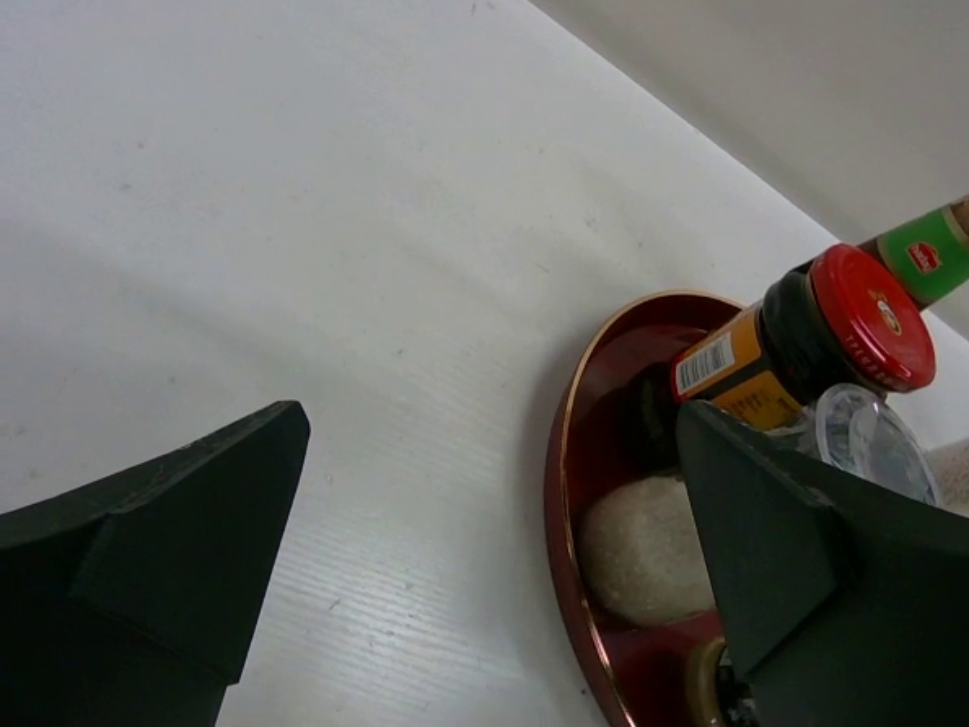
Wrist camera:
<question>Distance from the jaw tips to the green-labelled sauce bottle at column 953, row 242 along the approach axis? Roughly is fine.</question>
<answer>~132 millimeters</answer>
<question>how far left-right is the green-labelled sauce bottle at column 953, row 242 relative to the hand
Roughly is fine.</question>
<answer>right by 204 millimeters</answer>
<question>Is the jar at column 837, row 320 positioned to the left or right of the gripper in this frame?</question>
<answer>right</answer>
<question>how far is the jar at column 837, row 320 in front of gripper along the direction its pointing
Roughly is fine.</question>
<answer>~76 millimeters</answer>
